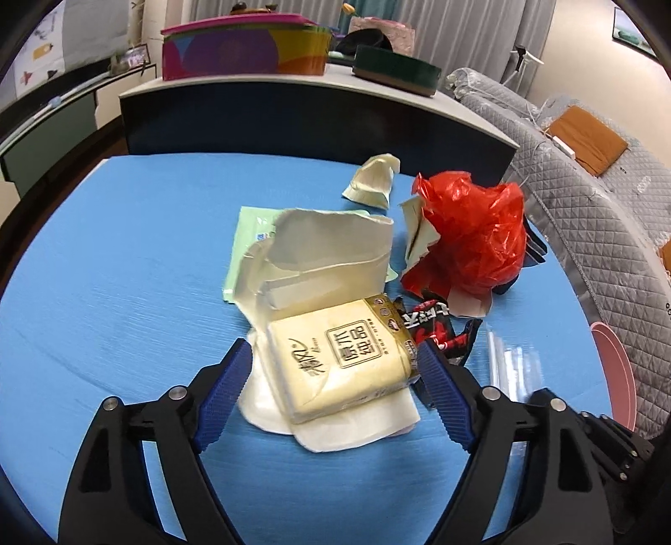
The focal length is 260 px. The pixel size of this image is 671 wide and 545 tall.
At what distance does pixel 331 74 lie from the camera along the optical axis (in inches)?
11.79

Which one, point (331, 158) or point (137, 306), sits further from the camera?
point (331, 158)

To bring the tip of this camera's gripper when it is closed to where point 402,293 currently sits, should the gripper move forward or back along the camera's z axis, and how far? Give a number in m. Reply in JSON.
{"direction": "forward", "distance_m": 0.061}

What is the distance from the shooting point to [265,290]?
132 millimetres

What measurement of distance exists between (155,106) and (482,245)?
0.403 meters

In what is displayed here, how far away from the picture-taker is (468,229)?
136 millimetres

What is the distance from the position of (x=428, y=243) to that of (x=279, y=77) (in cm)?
25.8

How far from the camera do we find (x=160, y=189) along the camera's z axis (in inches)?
8.77

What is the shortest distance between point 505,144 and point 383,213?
8.96 inches

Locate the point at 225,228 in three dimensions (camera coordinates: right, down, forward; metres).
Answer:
(-0.093, -0.038, 0.202)

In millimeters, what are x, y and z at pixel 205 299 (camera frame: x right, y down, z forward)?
(-89, 18, 159)

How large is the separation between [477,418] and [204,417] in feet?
0.280

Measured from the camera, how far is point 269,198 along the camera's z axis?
0.778 ft

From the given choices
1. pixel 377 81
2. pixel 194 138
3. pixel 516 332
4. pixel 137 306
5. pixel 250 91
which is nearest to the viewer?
pixel 137 306

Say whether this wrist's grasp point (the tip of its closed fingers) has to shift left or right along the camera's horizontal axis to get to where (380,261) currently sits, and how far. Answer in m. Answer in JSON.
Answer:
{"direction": "right", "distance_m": 0.025}

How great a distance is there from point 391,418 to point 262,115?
1.075 feet

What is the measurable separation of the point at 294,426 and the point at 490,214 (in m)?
0.160

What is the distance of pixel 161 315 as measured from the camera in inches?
5.63

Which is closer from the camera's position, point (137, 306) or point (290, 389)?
point (290, 389)

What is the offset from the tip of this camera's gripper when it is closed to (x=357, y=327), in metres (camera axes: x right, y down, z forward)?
(0.011, -0.007, 0.001)

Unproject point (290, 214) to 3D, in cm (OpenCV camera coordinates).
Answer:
(-2.0, -2.6, 11.4)

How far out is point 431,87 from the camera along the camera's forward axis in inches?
12.13

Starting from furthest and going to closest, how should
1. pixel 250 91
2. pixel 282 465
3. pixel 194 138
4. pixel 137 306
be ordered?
pixel 194 138 > pixel 250 91 > pixel 137 306 > pixel 282 465

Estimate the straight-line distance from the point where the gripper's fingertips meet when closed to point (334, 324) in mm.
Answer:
8

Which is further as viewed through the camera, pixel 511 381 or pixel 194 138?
pixel 194 138

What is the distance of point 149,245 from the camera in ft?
0.577

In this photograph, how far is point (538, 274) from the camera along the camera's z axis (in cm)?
24.9
